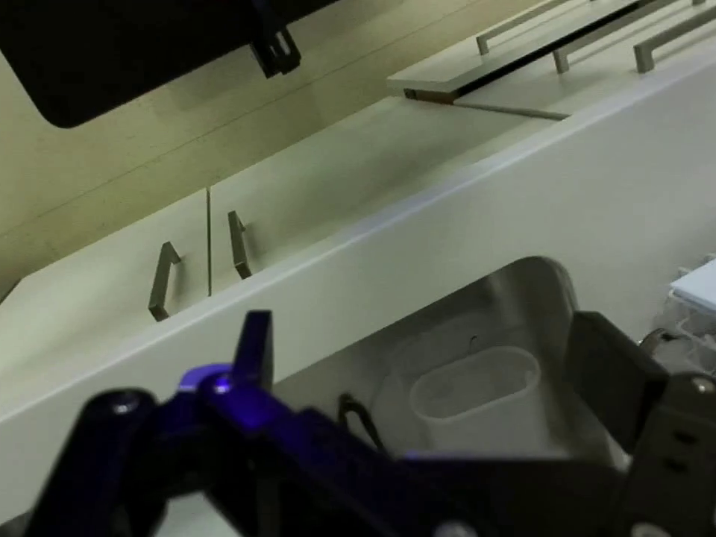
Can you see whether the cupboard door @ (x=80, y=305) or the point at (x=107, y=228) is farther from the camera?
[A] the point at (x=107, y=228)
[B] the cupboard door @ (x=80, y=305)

[A] the point at (x=107, y=228)

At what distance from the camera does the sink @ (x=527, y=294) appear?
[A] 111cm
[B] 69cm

[B] 69cm

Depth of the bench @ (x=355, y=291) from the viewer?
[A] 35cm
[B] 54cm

[B] 54cm

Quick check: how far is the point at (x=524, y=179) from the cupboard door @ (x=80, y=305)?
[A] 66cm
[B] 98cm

[A] 66cm

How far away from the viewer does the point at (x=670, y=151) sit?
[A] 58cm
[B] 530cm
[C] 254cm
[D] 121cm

[A] 58cm

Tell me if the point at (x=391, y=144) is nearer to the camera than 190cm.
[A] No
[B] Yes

[B] Yes

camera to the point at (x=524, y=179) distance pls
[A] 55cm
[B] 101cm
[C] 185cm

[A] 55cm

